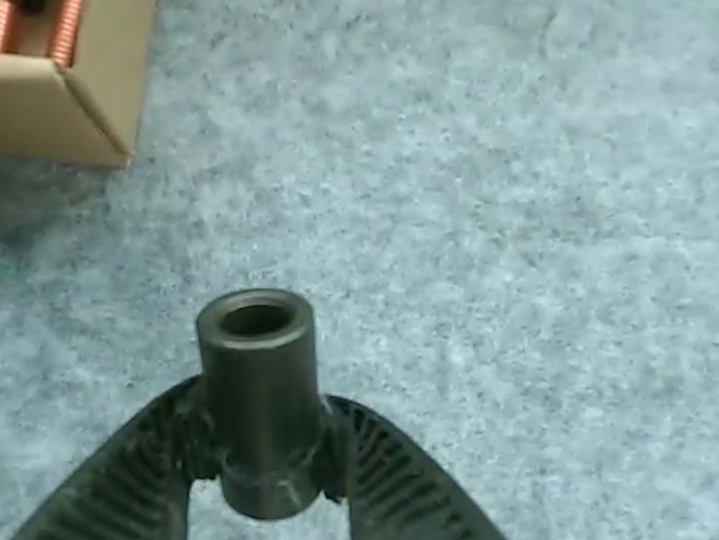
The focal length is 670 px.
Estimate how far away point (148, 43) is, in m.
0.179
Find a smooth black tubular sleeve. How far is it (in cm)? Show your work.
Position in the image: (277, 490)
Endpoints: (251, 290), (276, 518)
Apparent span = sqrt((276 - 251)**2 + (518 - 290)**2) = 229 px
Physical span ~ 3.8 cm
Distance = focal length * physical span / apparent span = 670 * 3.8 / 229 = 11.1 cm
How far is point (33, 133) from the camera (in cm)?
15.7
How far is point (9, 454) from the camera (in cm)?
16.3
